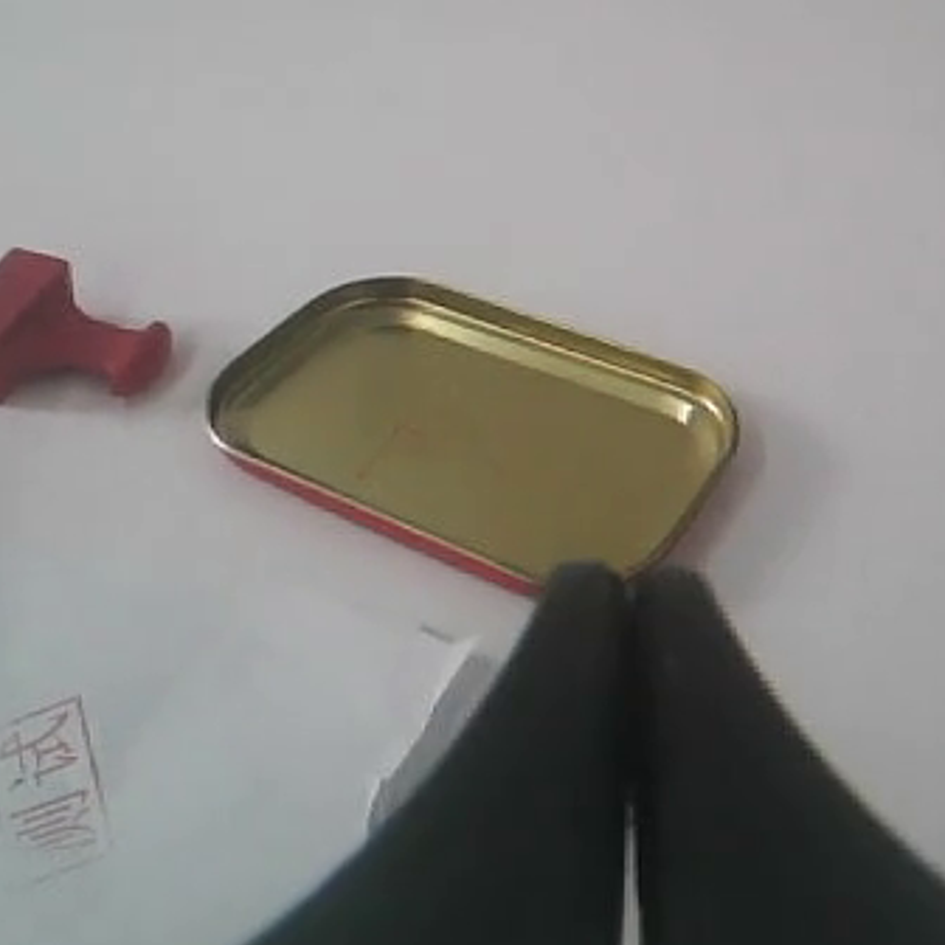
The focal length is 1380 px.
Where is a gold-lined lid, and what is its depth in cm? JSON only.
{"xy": [471, 428], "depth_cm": 36.8}
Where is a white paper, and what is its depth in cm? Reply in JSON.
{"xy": [63, 794], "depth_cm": 28.3}
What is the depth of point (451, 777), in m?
0.080
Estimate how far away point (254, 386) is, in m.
0.378
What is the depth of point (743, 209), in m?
0.461
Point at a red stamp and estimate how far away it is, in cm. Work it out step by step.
Pixel: (40, 327)
Edges: (46, 253), (52, 376)
Size in the image = √((52 − 46)² + (376 − 253)²) = 123 px
Real size ≈ 3.5 cm
Depth = focal length × real size / size in the image = 1380 × 3.5 / 123 = 39.3 cm
